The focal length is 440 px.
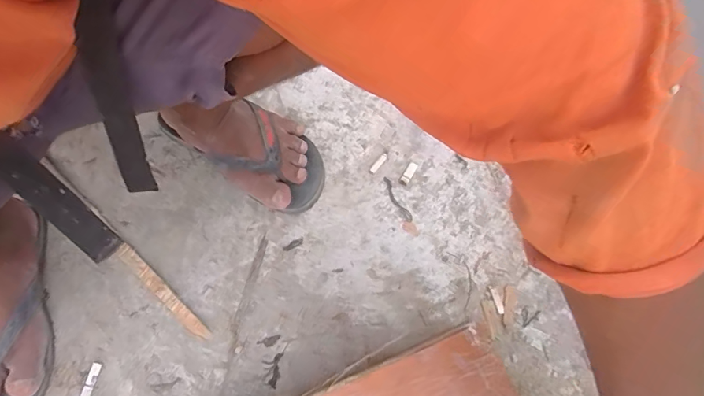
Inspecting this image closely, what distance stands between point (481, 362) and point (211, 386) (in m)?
0.27

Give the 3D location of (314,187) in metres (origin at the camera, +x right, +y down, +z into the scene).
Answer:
(-0.045, -0.012, 0.521)

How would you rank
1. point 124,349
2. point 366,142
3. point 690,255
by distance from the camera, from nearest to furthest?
point 690,255 < point 124,349 < point 366,142

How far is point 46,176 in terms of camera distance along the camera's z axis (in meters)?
0.29

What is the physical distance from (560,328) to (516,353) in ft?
0.18

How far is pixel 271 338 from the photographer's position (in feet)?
1.55

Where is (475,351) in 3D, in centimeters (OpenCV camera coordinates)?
(10.7, 13.4, 39.4)

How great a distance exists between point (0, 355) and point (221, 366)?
0.22 meters

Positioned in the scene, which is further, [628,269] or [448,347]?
[448,347]

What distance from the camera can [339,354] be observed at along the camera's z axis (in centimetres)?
46.7

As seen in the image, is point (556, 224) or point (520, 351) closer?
point (556, 224)

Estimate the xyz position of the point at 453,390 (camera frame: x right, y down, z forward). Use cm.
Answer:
(8.6, 16.4, 38.4)

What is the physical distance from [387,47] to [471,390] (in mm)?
339

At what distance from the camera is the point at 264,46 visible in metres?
0.26

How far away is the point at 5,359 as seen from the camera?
435 millimetres

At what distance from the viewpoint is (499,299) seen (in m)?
0.49

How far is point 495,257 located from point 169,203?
15.46 inches

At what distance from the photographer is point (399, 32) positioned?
0.12m

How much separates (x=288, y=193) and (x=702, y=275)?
38.8cm

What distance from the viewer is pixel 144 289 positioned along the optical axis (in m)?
0.50

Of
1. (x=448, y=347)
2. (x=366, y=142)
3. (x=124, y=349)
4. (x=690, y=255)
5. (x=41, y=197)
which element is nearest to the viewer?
(x=690, y=255)

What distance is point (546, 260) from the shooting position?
212 mm

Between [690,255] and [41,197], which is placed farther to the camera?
[41,197]
